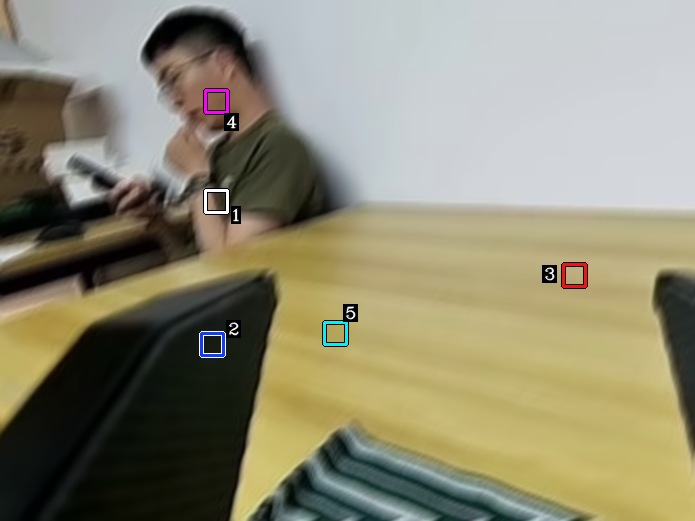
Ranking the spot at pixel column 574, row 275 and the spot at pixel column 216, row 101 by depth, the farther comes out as the spot at pixel column 216, row 101.
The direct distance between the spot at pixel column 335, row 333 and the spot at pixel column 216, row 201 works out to 66.9 cm.
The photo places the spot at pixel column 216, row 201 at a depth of 125.2 cm.
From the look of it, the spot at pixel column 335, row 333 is 65.0 cm from the camera.
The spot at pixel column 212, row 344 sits 8.7 cm from the camera.
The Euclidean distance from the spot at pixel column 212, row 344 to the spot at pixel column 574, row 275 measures 61.8 cm.
